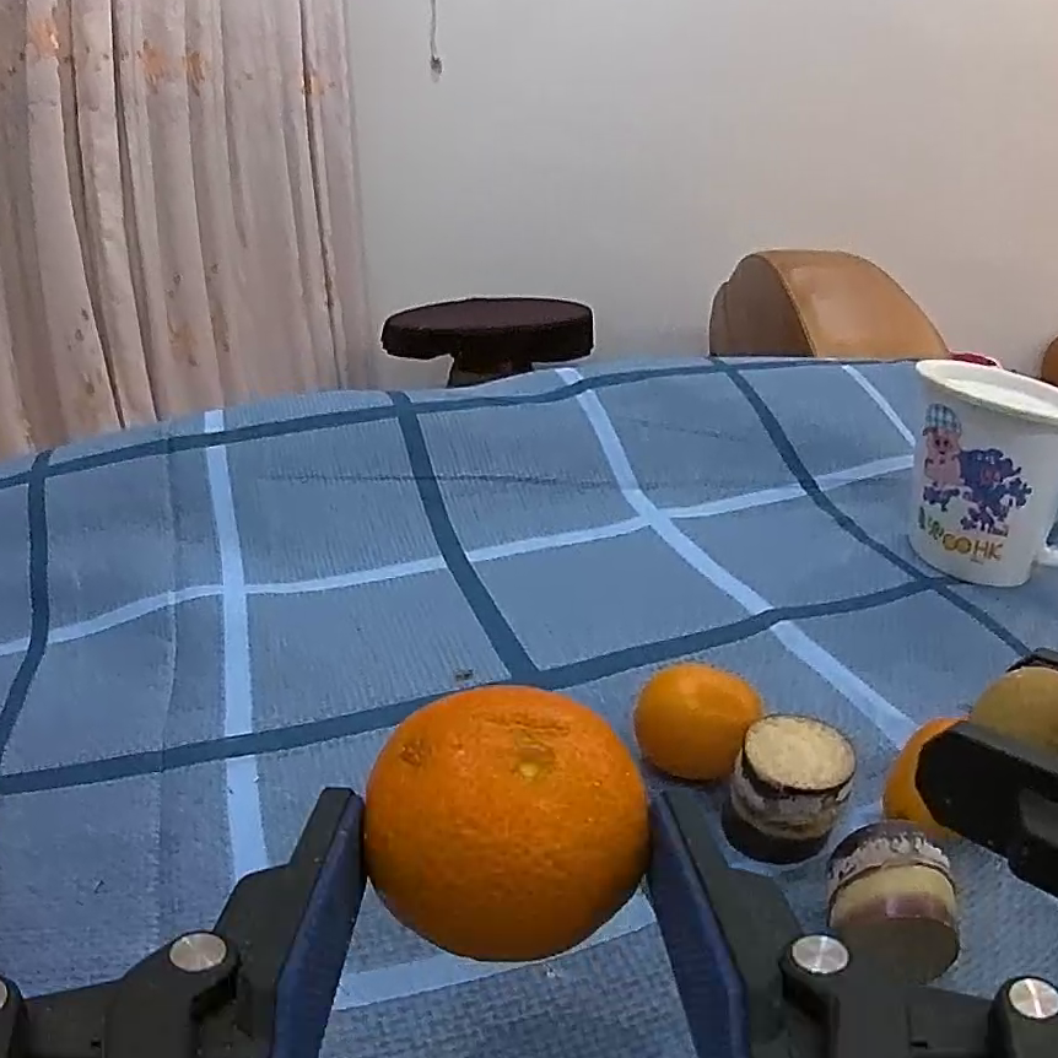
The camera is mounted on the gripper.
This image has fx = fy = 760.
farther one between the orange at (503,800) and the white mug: the white mug
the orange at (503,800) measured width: 1.7 inches
